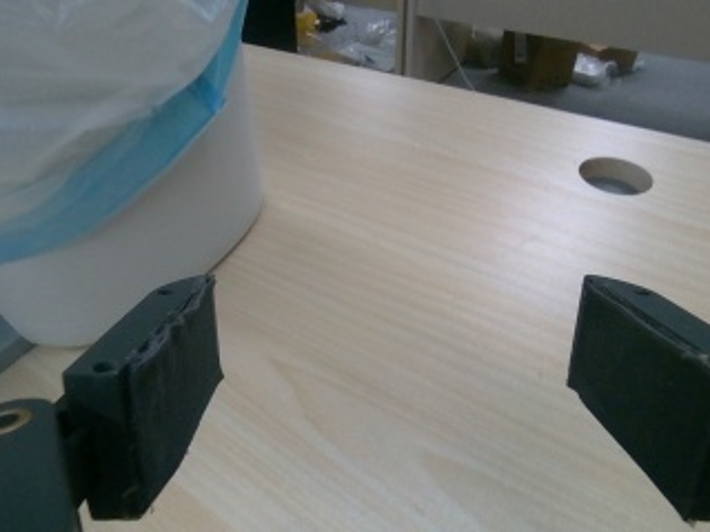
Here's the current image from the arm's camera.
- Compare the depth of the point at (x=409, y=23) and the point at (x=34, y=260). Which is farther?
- the point at (x=409, y=23)
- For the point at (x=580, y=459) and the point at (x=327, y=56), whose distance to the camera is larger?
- the point at (x=327, y=56)
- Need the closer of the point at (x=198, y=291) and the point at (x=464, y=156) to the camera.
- the point at (x=198, y=291)
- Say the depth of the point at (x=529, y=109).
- 418 mm
